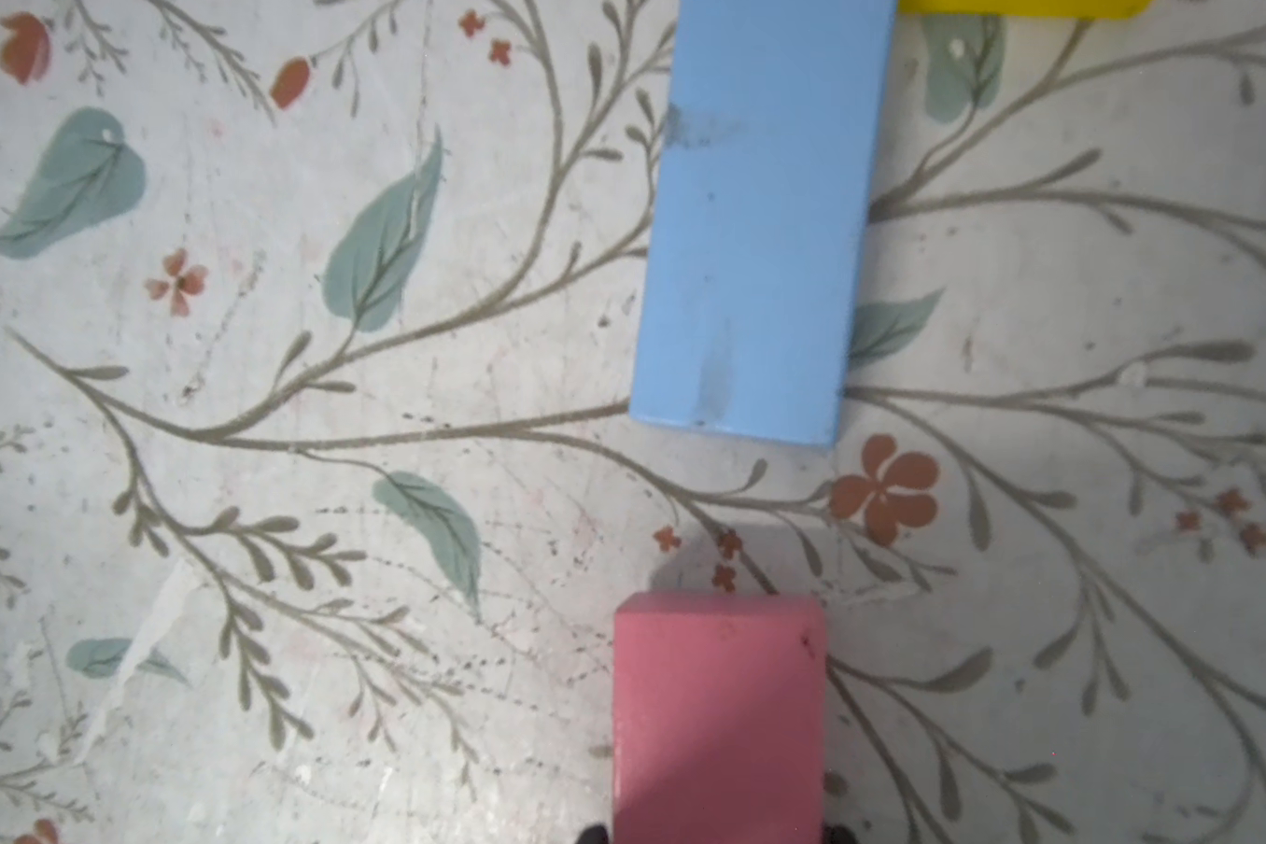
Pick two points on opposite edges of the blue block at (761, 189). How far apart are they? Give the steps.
True span ≈ 2.8 cm
Edge pixels: (659, 177), (868, 203)
Apparent span = √((868 - 659)² + (203 - 177)²) = 211 px
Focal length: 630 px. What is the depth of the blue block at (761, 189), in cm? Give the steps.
Distance from the camera = focal length × true span / apparent span = 630 × 2.8 / 211 = 8.4 cm
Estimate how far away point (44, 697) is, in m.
0.115
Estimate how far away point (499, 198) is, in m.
0.103
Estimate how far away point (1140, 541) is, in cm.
9.3
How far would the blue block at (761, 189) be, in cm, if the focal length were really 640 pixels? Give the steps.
Distance from the camera = focal length × true span / apparent span = 640 × 2.8 / 211 = 8.5 cm
